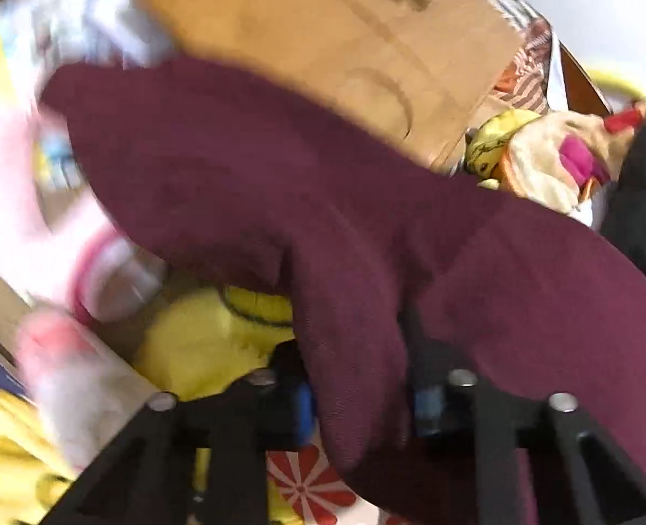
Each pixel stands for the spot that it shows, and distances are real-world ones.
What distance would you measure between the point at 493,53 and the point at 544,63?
0.326m

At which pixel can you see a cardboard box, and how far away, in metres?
[335, 14], 0.243 metres

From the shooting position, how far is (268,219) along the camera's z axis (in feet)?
0.415

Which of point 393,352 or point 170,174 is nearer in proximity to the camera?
point 393,352

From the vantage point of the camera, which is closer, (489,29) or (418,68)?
(418,68)

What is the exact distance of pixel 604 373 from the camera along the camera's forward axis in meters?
0.099

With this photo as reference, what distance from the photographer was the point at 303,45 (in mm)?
225

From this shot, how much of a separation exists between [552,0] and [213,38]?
133.1 cm

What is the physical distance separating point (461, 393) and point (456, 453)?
0.016 m

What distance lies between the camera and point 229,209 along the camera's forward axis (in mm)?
131

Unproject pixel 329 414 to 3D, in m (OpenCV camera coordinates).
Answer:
(0.001, 0.041, 0.084)

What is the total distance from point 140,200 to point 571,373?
20.4 centimetres

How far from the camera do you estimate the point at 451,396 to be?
7.3cm

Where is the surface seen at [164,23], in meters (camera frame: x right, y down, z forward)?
(-0.132, -0.181, 0.192)

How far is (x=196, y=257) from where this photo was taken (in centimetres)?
13.3

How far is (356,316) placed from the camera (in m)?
0.102

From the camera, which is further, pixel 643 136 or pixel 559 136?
pixel 559 136

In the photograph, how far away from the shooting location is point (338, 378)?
3.50 inches
